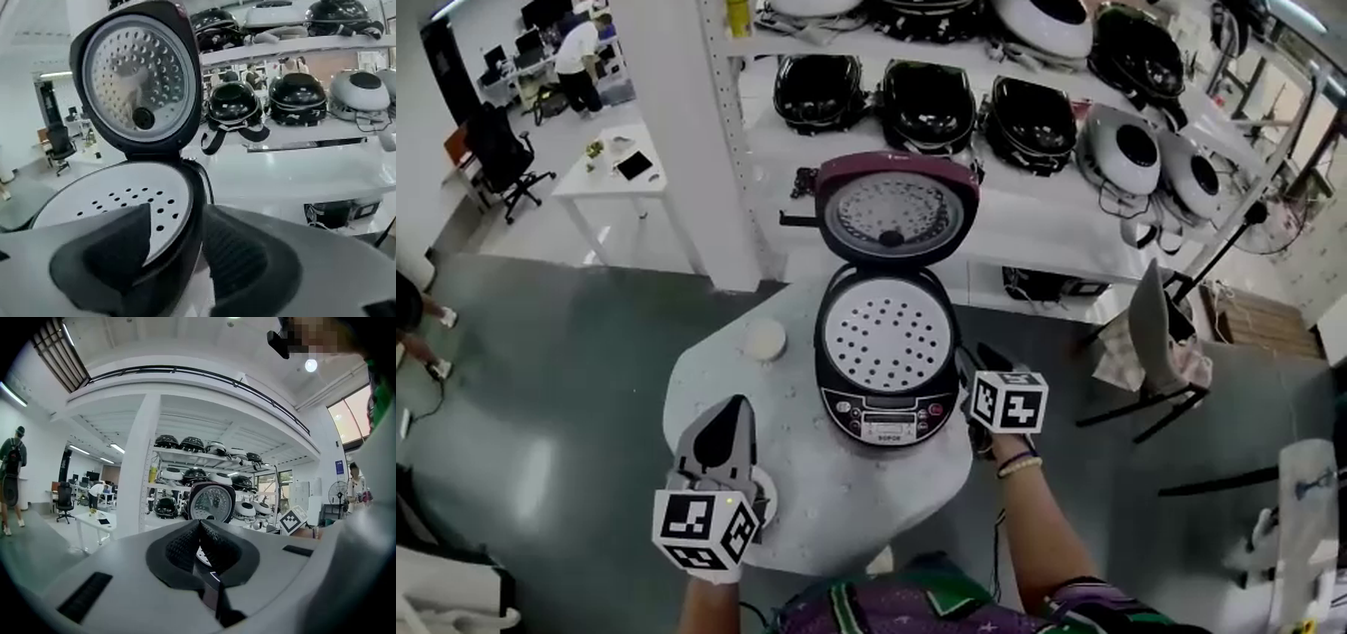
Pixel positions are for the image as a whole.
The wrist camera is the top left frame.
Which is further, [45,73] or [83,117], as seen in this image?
[83,117]

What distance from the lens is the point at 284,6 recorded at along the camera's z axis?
536 millimetres

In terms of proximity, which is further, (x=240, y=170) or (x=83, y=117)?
(x=83, y=117)

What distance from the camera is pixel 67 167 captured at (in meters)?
3.222

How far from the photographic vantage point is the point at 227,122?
2.946 ft

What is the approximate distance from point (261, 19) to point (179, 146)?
2.361 ft

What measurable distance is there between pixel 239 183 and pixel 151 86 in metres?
1.033

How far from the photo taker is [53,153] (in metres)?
3.121

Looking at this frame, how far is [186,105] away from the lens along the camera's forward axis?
0.278 meters

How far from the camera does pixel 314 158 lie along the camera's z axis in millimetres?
1236

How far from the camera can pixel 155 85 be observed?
271mm

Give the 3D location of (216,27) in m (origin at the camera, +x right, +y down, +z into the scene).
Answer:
(0.105, -0.608, 0.654)

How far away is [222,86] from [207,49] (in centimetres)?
29.7

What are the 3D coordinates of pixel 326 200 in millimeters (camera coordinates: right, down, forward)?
(741, 270, 894)

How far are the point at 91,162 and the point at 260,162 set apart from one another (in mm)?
1582

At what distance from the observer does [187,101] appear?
27.3 centimetres

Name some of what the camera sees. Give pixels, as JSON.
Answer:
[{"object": "tray", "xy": [112, 203]}]

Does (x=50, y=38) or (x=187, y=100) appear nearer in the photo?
(x=187, y=100)
